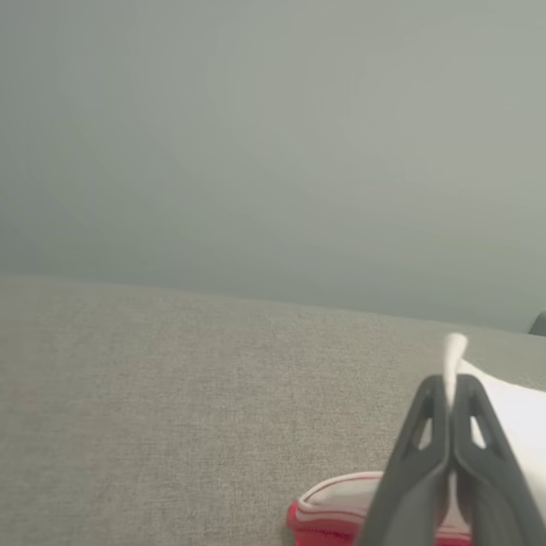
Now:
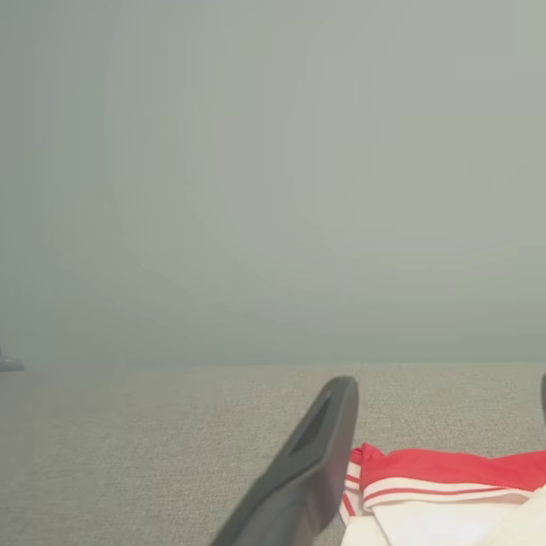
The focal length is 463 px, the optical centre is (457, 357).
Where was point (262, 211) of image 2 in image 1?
[163, 20]
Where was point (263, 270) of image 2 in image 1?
[154, 117]
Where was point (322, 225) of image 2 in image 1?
[259, 68]
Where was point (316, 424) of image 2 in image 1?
on the gripper
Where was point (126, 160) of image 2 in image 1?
out of view
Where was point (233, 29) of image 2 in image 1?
out of view
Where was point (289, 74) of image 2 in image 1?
out of view
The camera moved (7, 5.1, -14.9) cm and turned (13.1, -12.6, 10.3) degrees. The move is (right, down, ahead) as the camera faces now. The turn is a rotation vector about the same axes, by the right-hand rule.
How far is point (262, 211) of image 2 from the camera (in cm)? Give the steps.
Match in image 1: (163, 20)
Lens distortion: too large to triangulate
Depth ≈ 61.0 cm
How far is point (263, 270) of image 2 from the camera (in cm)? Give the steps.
Match in image 1: (154, 117)
Lens distortion: too large to triangulate
Depth ≈ 64.1 cm
